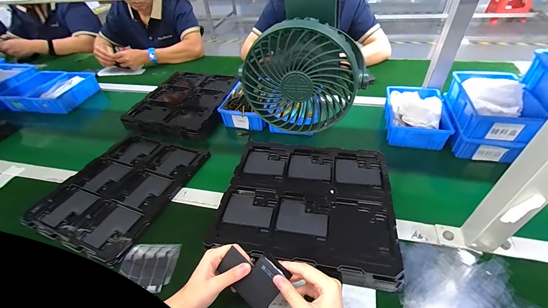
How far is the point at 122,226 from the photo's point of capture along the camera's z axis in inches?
20.75

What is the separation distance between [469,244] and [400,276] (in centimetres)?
16.2

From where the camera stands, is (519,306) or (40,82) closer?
(519,306)

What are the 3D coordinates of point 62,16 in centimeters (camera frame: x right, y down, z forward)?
(-94.7, -61.5, 113.5)

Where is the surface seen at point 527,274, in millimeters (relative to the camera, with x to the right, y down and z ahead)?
(406, 194, 406)

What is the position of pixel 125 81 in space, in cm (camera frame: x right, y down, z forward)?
(-62.3, -30.3, 105.9)

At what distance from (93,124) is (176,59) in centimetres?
42.8

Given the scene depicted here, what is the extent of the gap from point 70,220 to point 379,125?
32.34 inches

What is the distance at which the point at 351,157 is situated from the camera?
1.869 ft

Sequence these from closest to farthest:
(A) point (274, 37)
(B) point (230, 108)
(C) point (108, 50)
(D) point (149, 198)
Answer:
(A) point (274, 37)
(D) point (149, 198)
(B) point (230, 108)
(C) point (108, 50)

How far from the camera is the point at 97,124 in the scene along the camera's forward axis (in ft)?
3.079

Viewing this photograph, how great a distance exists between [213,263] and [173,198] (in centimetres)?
24.9

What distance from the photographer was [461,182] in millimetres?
625

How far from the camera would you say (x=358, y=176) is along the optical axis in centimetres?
52.9

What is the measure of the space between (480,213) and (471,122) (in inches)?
8.96

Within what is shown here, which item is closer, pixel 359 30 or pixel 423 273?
pixel 423 273

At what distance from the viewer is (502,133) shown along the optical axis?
1.745ft

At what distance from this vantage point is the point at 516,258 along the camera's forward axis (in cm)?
42.5

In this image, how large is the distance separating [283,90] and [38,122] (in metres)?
1.017

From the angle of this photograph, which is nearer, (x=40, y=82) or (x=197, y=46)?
(x=40, y=82)

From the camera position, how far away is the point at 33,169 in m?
0.698

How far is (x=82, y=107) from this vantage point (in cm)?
90.3

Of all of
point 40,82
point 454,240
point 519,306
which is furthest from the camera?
point 40,82
